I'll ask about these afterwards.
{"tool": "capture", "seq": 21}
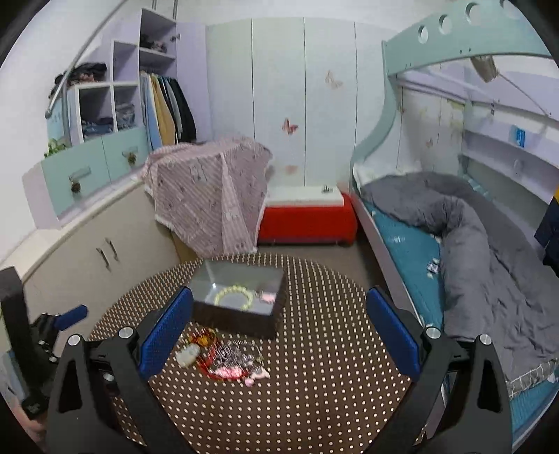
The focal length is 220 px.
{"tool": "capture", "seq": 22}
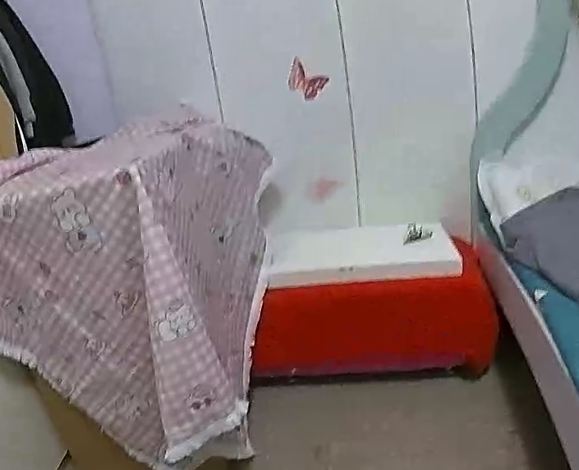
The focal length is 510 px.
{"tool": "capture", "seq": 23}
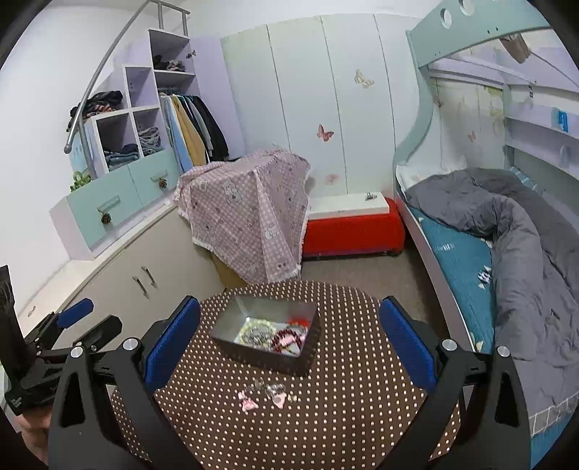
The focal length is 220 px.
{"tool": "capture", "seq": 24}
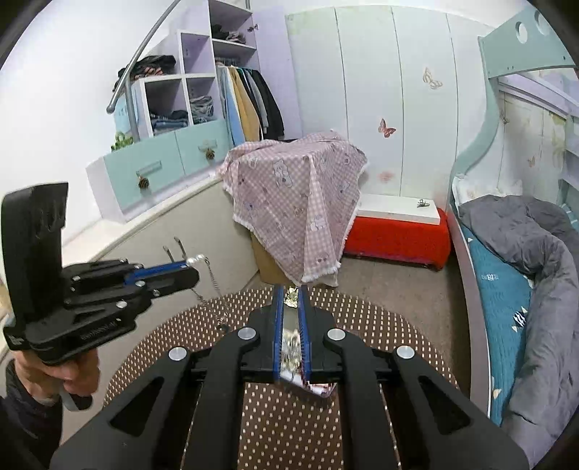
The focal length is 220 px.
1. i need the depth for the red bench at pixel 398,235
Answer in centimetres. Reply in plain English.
From where the picture was taken, the red bench at pixel 398,235 is about 127 cm away.
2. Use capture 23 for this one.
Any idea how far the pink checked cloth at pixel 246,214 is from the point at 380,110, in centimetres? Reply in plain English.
The Euclidean distance from the pink checked cloth at pixel 246,214 to the point at 380,110 measures 117 cm.
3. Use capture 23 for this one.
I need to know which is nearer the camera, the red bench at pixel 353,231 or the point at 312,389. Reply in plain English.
Checking the red bench at pixel 353,231 against the point at 312,389, the one with less depth is the point at 312,389.
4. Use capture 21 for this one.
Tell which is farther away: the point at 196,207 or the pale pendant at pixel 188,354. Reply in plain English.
Of the point at 196,207 and the pale pendant at pixel 188,354, the camera is farther from the point at 196,207.
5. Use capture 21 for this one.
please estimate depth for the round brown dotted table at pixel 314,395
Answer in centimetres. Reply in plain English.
The round brown dotted table at pixel 314,395 has a depth from the camera of 21 cm.
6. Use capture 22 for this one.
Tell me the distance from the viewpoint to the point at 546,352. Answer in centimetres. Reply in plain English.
The distance from the camera to the point at 546,352 is 98 cm.
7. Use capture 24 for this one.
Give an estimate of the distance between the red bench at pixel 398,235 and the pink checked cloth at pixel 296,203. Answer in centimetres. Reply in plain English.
A string stretched from the red bench at pixel 398,235 to the pink checked cloth at pixel 296,203 would measure 71 cm.
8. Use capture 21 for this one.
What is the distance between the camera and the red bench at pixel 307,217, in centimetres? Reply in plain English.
The red bench at pixel 307,217 sits 149 cm from the camera.
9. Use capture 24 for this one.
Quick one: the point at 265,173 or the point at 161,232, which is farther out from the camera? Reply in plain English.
Of the point at 161,232 and the point at 265,173, the one with the larger depth is the point at 265,173.
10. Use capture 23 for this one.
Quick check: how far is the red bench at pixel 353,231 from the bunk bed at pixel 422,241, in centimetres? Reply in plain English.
Straight-line distance, the red bench at pixel 353,231 to the bunk bed at pixel 422,241: 50 cm.
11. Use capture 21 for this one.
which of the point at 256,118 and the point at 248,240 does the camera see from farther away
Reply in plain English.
Of the point at 256,118 and the point at 248,240, the one with the larger depth is the point at 256,118.
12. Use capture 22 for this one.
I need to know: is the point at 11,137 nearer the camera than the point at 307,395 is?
Yep
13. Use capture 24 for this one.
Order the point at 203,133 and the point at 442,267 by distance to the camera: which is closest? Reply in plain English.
Of the point at 203,133 and the point at 442,267, the lower depth value goes to the point at 203,133.
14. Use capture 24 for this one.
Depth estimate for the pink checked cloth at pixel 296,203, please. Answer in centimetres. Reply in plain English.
Measured from the camera, the pink checked cloth at pixel 296,203 is 101 cm away.
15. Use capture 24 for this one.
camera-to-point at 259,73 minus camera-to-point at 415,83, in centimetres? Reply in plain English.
Along the depth axis, the point at 259,73 lies beyond the point at 415,83 by 20 cm.
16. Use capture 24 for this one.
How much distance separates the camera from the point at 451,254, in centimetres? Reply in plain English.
Judging by eye, the point at 451,254 is 136 cm from the camera.
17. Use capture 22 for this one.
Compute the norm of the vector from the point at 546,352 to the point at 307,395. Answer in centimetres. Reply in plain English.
The real-world distance between the point at 546,352 and the point at 307,395 is approximately 74 cm.
